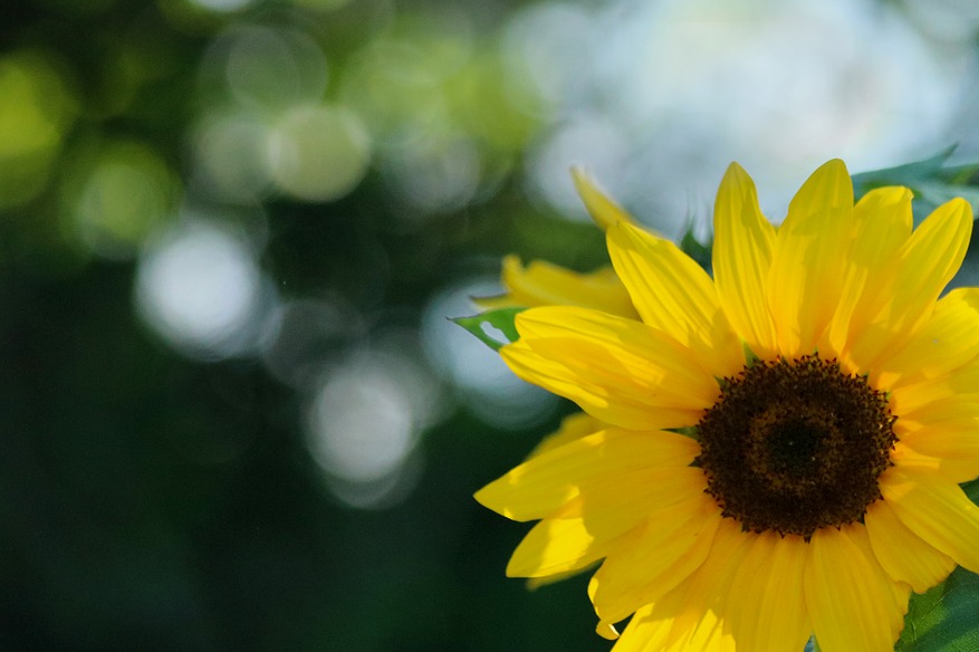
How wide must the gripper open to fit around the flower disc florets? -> roughly 41 millimetres
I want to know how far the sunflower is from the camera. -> roughly 414 millimetres
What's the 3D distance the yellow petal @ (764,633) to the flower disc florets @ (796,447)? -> roughly 41 millimetres
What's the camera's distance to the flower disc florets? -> roughly 420 millimetres
